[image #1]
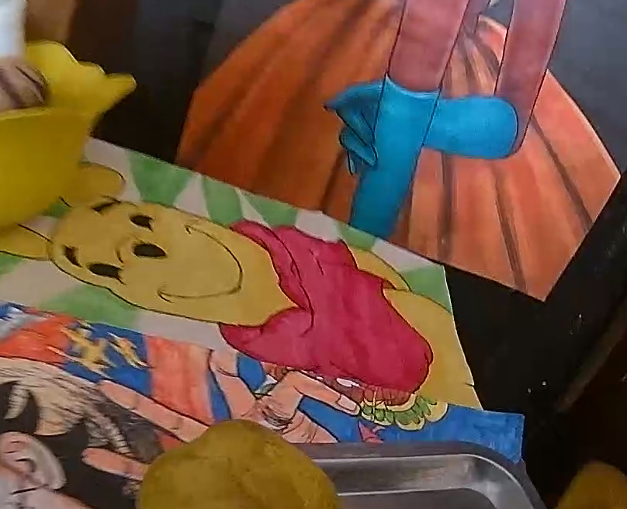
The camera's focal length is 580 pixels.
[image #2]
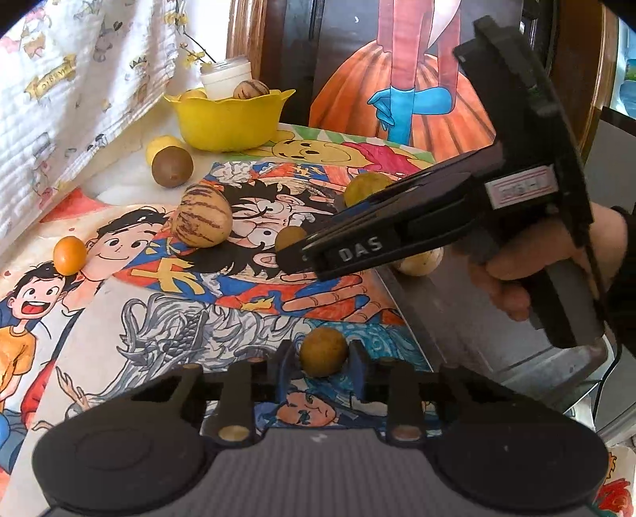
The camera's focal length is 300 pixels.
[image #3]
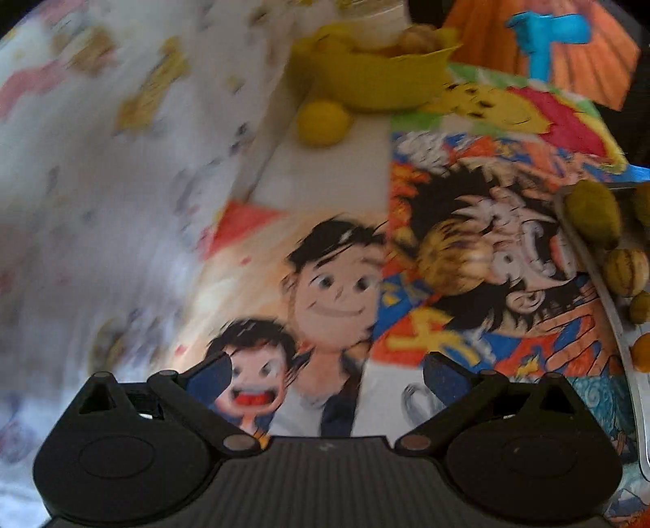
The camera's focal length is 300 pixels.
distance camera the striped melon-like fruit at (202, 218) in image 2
It's roughly 8.4 inches from the lens.

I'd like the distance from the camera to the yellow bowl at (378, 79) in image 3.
The depth is 11.1 inches.

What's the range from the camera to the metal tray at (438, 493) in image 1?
The depth is 10.7 inches.

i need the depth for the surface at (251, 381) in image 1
Maybe 11.3 inches.

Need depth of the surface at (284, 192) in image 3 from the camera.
The surface at (284, 192) in image 3 sits about 11.7 inches away.

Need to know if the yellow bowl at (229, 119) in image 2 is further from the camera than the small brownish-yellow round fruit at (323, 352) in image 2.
yep

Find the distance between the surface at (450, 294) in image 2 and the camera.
Somewhere near 9.1 inches.

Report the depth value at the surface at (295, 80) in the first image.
Somewhere near 27.5 inches.

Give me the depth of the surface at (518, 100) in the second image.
It's 3.2 inches away.

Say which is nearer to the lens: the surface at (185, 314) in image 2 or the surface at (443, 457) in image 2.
The surface at (443, 457) in image 2 is closer to the camera.

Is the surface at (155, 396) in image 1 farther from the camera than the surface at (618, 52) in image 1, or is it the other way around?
I'd go with the surface at (618, 52) in image 1.

